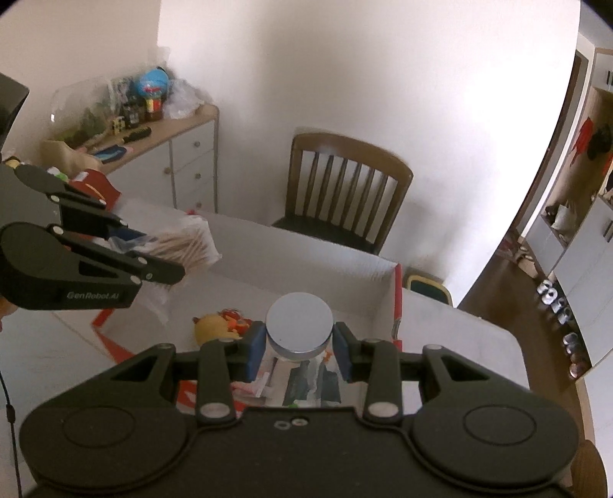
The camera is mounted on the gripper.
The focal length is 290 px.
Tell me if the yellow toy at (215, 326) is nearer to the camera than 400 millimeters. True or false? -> True
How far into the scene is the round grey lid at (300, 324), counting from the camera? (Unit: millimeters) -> 138 millimeters
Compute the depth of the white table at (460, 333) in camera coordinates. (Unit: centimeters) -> 39.3 centimeters
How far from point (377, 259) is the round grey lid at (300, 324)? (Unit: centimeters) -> 21.8 centimeters
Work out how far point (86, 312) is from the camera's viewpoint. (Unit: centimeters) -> 31.6 centimeters
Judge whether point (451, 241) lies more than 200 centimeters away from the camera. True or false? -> False
